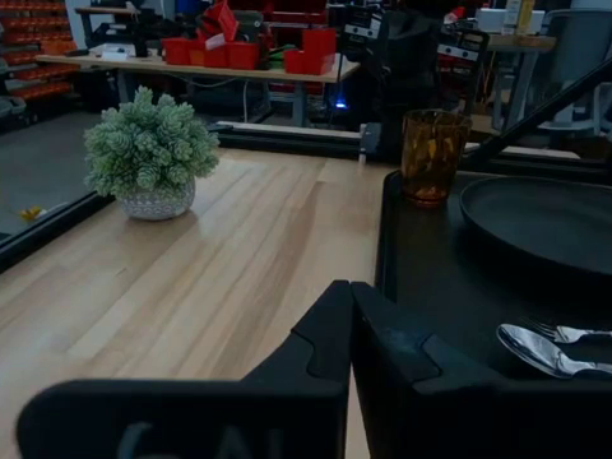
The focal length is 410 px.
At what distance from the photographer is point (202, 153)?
472 mm

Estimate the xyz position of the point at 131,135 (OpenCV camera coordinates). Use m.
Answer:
(-0.182, -0.098, 0.437)

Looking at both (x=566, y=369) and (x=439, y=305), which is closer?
(x=566, y=369)

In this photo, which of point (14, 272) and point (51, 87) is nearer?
point (14, 272)

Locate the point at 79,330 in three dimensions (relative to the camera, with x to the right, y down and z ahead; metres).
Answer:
(-0.186, 0.083, 0.341)

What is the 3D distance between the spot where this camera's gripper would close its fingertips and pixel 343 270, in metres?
0.320

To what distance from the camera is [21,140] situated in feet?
12.440

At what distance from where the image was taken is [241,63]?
2257mm

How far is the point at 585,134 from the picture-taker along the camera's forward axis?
2347 mm

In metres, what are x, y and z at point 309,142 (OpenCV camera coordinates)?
(0.006, -0.161, 0.767)

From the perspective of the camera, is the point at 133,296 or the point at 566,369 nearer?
the point at 566,369

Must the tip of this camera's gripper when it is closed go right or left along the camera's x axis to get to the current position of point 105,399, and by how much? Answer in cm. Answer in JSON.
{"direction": "left", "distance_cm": 3.0}

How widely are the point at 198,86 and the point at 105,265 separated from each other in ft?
9.964

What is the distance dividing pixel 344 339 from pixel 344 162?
67.7 cm

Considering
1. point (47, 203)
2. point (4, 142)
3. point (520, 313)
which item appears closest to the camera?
point (520, 313)

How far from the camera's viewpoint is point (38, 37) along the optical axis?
13.874 ft

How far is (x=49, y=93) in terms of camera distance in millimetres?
4382

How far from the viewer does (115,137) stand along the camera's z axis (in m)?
0.431

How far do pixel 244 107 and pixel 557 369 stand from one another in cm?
289.5

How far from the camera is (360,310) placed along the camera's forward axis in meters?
0.087

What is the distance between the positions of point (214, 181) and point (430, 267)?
14.04 inches

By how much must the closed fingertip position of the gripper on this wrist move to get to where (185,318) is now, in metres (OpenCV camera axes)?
(-0.117, 0.056, 0.249)

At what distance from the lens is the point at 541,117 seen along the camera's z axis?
0.614 metres

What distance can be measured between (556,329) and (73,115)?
17.455 feet

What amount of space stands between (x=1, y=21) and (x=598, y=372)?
203.37 inches

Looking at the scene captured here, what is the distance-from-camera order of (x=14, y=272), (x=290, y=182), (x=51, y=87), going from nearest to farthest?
(x=14, y=272)
(x=290, y=182)
(x=51, y=87)

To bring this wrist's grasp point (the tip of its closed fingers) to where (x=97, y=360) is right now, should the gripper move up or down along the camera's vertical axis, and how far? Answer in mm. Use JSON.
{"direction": "down", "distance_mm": 79}
